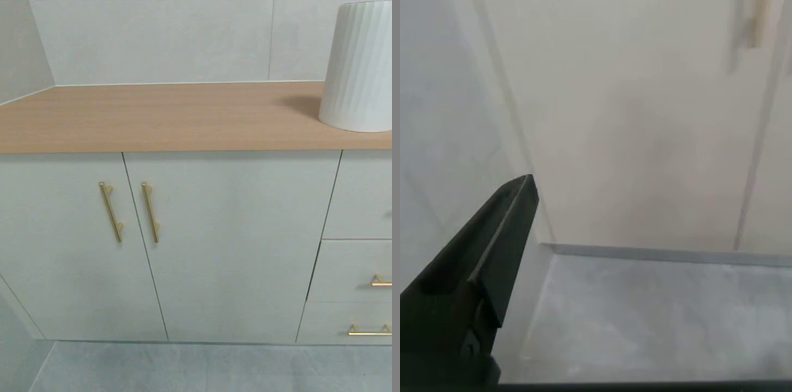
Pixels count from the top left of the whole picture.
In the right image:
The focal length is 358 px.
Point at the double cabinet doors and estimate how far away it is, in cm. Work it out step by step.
Pixel: (656, 120)
Edge pixels: (521, 124), (756, 124)
Size in the image = 756 - 521 = 235 px
Physical size ~ 34.9 cm
Distance = focal length * physical size / size in the image = 358 * 34.9 / 235 = 53.2 cm
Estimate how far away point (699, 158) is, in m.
0.55
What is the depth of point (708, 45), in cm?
42.0
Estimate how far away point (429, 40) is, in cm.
41.5
